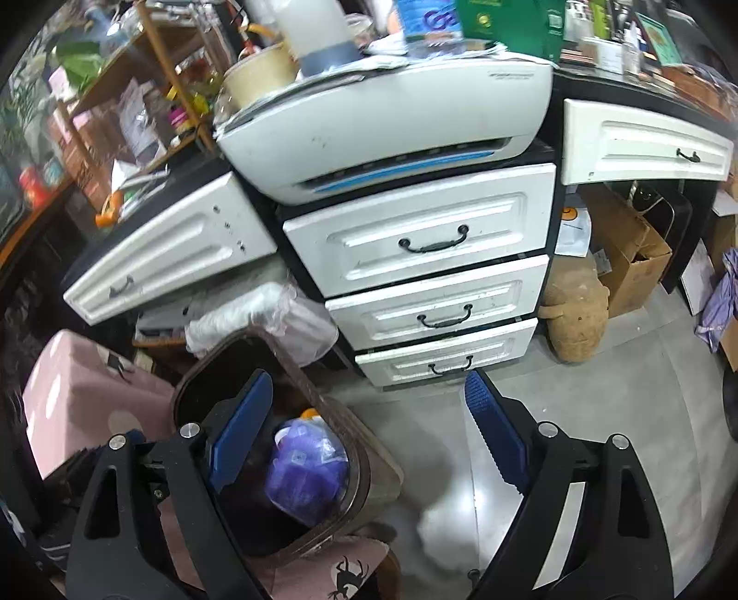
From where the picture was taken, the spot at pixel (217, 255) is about 16.5 in away.
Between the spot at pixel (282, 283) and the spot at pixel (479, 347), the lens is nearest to the spot at pixel (282, 283).
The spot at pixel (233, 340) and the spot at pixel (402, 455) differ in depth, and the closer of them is the spot at pixel (233, 340).
